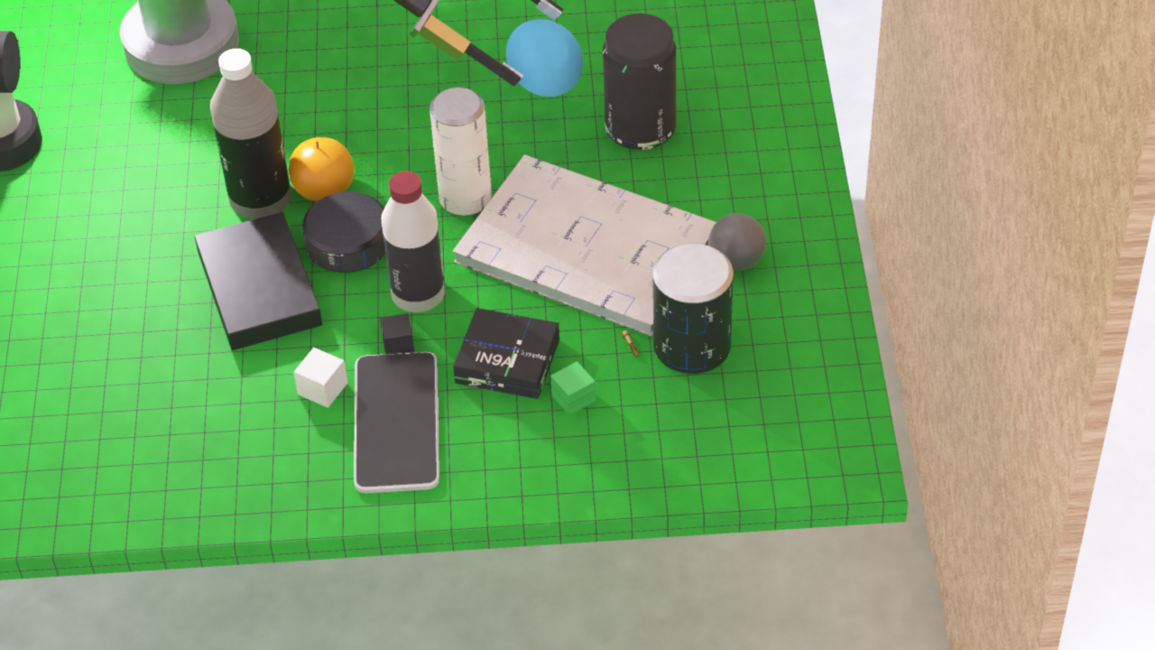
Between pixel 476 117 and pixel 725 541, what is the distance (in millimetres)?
855

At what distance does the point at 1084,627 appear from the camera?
2865mm

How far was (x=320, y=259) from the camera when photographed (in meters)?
2.346

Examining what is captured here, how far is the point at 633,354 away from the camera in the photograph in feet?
7.446

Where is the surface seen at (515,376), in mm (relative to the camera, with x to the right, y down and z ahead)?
(-58, 48, 2227)

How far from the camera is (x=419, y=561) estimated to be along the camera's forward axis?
2957mm

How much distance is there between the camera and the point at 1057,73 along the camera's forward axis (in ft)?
6.842

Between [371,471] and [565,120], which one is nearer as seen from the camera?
[371,471]

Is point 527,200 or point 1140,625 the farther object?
point 1140,625

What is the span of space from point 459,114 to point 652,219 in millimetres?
222

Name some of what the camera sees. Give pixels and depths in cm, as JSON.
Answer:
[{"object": "can", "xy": [461, 151], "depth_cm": 232.8}, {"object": "bottle", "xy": [249, 139], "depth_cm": 232.4}]

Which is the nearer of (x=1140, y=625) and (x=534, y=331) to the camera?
(x=534, y=331)

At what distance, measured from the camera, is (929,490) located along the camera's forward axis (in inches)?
115.24

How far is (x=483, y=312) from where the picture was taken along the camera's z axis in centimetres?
228.0

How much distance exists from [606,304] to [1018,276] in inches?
15.74

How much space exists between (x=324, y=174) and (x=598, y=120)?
0.992 ft

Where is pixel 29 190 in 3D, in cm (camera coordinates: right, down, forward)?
(-56.2, -13.8, 244.4)

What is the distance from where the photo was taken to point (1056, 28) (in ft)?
6.817
